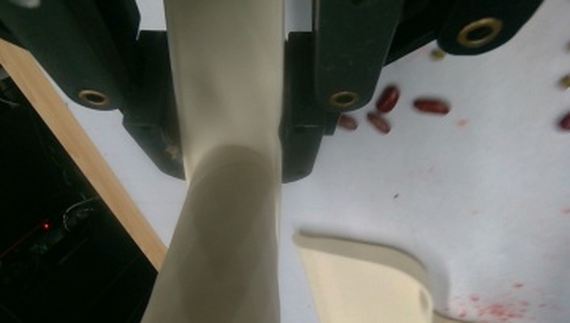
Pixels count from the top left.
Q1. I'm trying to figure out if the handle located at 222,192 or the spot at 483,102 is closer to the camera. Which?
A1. the handle located at 222,192

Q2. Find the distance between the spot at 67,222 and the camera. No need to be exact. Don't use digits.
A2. one thousand five hundred ninety-nine millimetres

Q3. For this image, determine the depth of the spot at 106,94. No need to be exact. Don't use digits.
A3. sixty-eight millimetres

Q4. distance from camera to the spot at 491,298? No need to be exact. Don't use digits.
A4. two hundred forty-three millimetres

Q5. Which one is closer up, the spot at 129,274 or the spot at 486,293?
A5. the spot at 486,293

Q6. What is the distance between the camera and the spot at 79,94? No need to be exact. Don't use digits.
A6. sixty-eight millimetres

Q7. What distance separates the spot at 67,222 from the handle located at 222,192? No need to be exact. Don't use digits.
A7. one thousand eight hundred fifty-six millimetres

